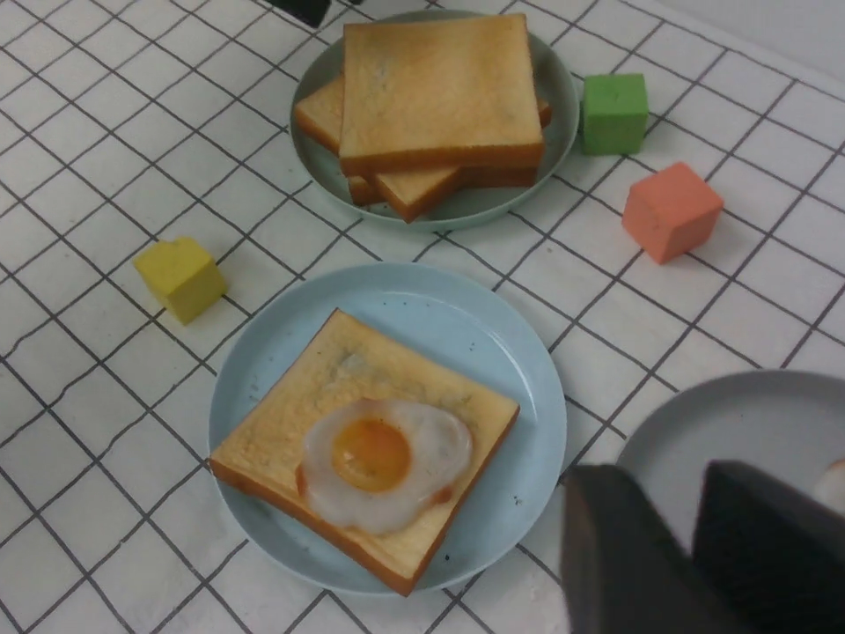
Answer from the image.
Question: Give your best guess for how wide the yellow cube is.
Answer: It measures about 0.040 meters.

Question: Width across the toast at (354, 364), please.
Answer: Probably around 0.114 meters.

Question: How far do you reckon the yellow cube at (173, 265) is from the toast at (354, 364)?
Answer: Somewhere around 0.123 meters.

